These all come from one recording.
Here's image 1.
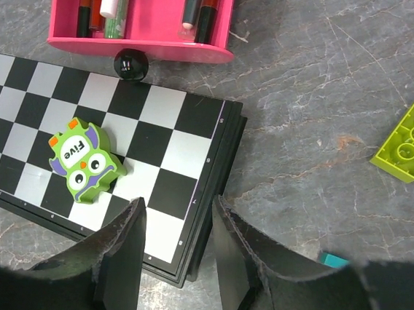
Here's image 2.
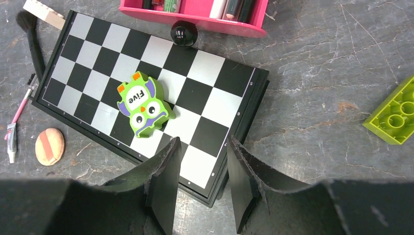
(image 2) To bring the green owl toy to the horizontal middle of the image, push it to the right.
